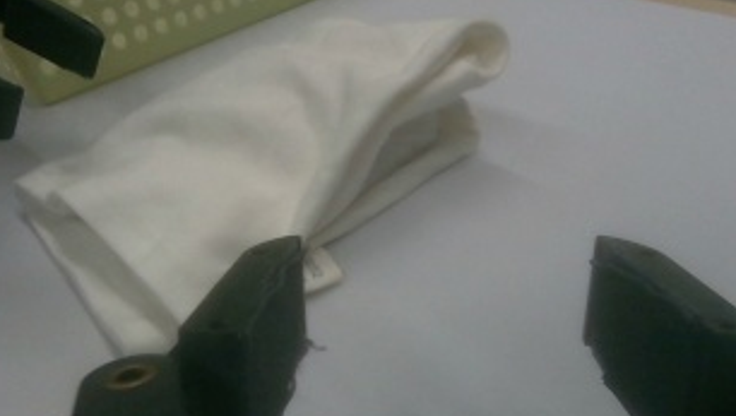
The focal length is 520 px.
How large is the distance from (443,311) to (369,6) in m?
0.317

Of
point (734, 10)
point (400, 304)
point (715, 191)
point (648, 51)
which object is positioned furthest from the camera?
point (734, 10)

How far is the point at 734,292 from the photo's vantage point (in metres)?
0.172

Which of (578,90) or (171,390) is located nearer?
(171,390)

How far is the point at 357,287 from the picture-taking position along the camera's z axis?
19.3cm

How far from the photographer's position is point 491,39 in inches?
8.65

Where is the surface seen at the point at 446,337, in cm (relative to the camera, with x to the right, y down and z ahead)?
(2.6, 4.3, 17.1)

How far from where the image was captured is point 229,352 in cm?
6.8

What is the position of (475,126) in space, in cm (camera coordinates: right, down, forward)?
(5.2, -3.9, 25.2)

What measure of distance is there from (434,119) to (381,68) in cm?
4.0

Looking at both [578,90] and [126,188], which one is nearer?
[126,188]

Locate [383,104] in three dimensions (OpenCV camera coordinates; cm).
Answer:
(0.6, -3.8, 19.8)

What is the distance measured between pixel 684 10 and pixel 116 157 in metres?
0.379

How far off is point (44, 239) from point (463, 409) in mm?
193

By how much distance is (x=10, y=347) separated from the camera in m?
0.188

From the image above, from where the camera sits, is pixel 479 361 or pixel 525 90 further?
pixel 525 90

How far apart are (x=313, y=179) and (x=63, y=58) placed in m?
0.129

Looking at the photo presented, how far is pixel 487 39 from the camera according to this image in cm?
21.9

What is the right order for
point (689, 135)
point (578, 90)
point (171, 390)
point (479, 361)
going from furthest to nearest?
1. point (578, 90)
2. point (689, 135)
3. point (479, 361)
4. point (171, 390)

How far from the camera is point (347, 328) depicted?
0.585ft

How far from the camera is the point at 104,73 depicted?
1.154ft

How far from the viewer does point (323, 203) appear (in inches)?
7.76
